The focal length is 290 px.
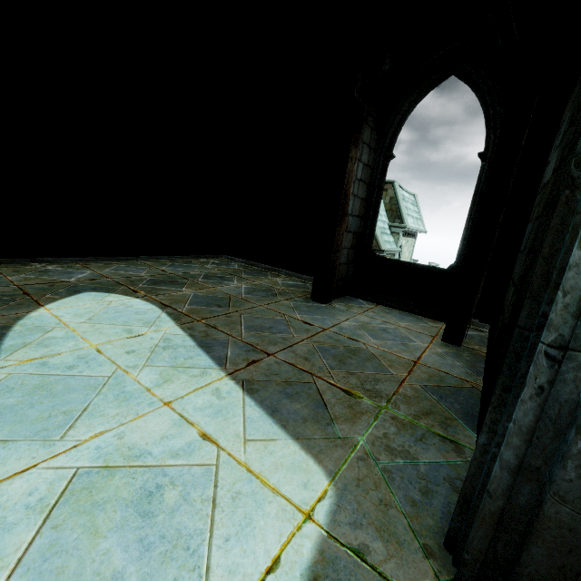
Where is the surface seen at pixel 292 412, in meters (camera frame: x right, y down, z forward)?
(0.02, 0.92, 2.19)

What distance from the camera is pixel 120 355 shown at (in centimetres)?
264

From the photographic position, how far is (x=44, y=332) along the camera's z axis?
285cm

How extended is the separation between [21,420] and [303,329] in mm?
2834

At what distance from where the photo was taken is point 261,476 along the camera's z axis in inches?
63.7

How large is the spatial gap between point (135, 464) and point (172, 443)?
0.71 ft

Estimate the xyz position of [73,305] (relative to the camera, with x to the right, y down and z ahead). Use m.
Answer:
(-2.71, 0.19, 3.62)

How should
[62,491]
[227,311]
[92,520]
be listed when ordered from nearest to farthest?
[92,520]
[62,491]
[227,311]

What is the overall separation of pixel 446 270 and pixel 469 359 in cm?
199

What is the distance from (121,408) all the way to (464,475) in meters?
2.28

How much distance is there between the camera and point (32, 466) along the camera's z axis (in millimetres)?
1488

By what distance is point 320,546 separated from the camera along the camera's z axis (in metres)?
1.30

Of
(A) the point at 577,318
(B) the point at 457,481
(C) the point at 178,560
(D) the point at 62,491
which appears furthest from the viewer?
(B) the point at 457,481

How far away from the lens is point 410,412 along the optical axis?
2.39 m

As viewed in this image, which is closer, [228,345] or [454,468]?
[454,468]

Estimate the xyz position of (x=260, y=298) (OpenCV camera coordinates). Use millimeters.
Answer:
(-534, 136, 5102)

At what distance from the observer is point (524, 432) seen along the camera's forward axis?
39.9 inches

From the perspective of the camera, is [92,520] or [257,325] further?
[257,325]

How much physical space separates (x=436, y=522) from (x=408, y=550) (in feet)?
0.84

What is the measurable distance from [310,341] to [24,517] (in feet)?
8.83

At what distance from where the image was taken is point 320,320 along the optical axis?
4391 millimetres

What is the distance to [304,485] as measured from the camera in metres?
1.60

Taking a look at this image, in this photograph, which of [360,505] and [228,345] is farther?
[228,345]
